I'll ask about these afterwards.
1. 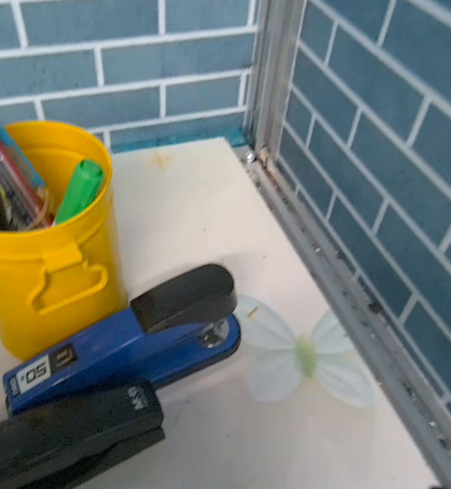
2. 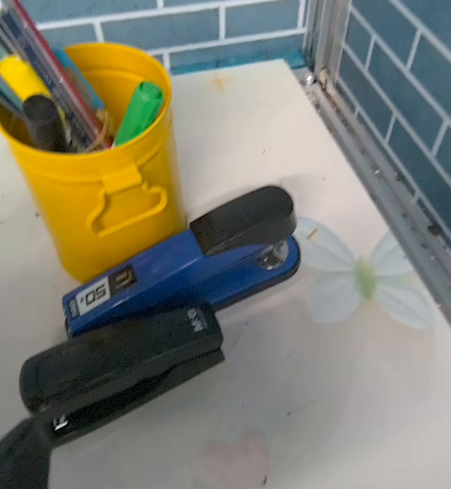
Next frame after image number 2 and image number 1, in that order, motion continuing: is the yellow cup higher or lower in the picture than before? lower
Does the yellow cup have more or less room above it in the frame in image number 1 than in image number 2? more
